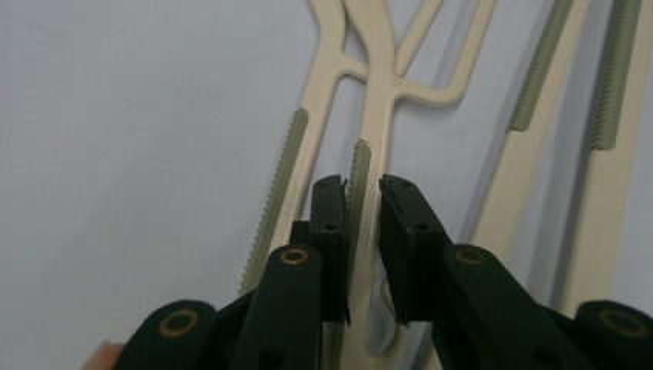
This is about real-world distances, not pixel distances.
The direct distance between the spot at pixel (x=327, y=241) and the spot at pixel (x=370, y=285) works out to 0.9 inches.
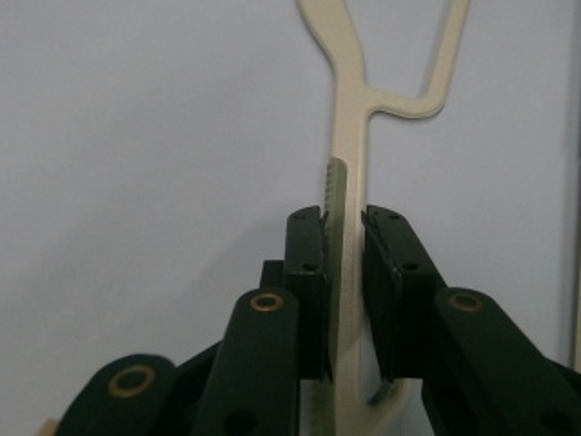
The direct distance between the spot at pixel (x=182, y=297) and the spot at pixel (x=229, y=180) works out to 1.4 inches.
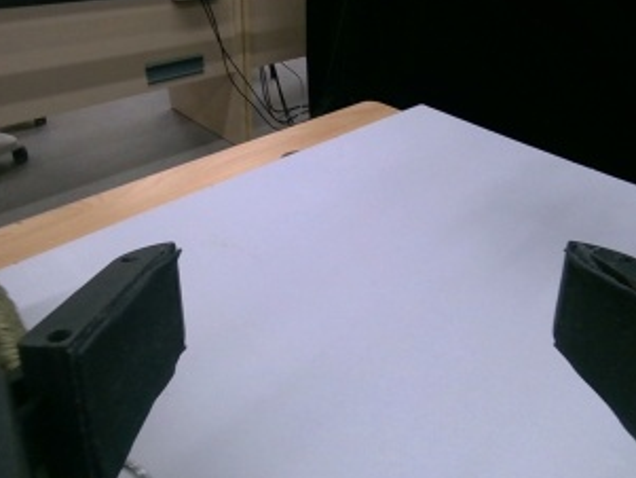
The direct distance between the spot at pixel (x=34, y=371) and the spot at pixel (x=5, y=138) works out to 78.5 inches.
